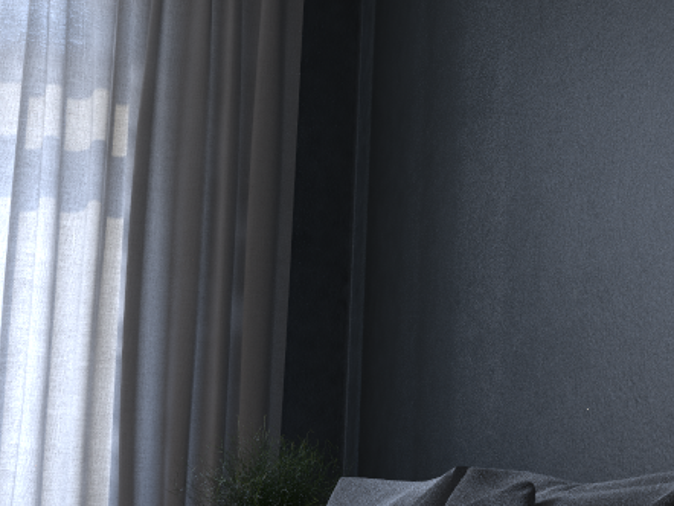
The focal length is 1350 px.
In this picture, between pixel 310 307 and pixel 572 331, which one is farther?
pixel 310 307

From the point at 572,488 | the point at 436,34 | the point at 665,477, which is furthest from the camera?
the point at 436,34

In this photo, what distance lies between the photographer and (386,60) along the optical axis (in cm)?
414

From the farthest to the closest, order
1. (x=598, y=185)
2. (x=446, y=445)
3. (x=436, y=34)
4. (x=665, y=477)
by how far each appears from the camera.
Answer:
(x=436, y=34) → (x=446, y=445) → (x=598, y=185) → (x=665, y=477)

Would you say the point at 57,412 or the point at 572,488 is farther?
the point at 57,412

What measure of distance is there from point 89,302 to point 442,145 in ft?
4.12

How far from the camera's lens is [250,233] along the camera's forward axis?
13.6ft

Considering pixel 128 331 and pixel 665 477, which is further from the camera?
pixel 128 331

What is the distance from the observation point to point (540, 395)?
256 cm

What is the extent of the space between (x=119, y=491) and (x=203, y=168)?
100cm

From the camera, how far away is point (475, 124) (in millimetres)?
3150

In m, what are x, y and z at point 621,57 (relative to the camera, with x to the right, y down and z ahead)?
(0.48, -0.33, 2.31)

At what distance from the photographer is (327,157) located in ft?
14.6

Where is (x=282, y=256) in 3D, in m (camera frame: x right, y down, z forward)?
(-0.17, 0.01, 4.19)

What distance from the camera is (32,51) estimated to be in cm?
409

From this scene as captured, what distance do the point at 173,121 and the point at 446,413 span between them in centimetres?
149

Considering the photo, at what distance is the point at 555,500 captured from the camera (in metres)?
1.57

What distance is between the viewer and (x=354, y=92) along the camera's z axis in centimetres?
452

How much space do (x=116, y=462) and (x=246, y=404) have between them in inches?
16.4

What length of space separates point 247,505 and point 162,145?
4.44 ft

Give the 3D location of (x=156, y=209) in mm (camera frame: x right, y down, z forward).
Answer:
(-547, -130, 4107)

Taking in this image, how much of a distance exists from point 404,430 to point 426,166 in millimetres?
697

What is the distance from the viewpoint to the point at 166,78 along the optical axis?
421cm
